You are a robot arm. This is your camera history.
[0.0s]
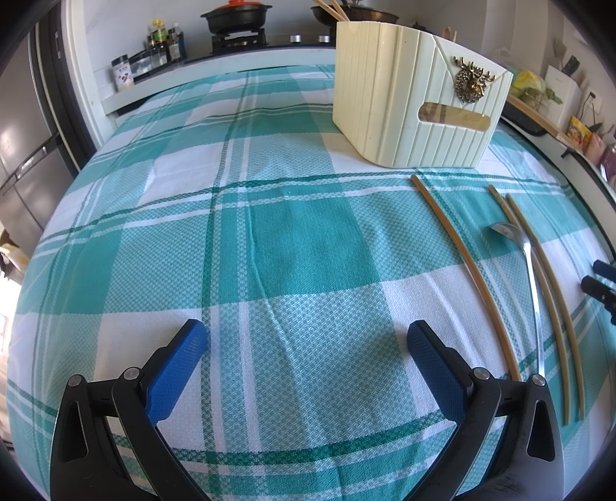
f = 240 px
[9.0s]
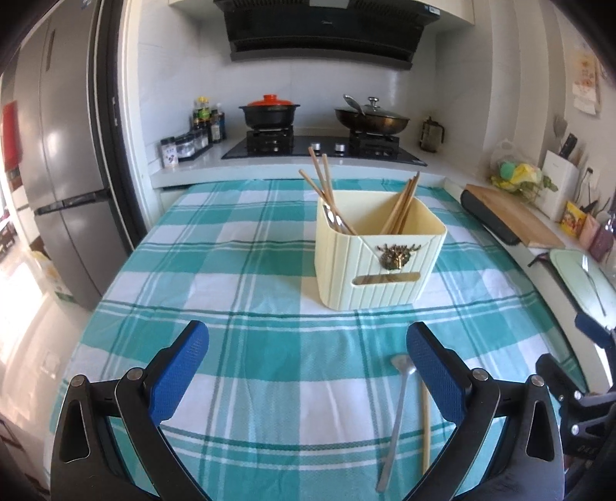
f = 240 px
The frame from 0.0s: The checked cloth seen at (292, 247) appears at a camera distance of 14 cm.
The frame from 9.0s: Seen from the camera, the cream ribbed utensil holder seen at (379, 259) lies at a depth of 27 cm.
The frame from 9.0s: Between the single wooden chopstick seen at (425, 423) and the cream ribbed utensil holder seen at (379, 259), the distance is 20 cm.
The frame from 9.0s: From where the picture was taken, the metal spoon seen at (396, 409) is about 21 cm away.
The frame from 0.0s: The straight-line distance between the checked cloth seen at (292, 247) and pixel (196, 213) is 8 cm.
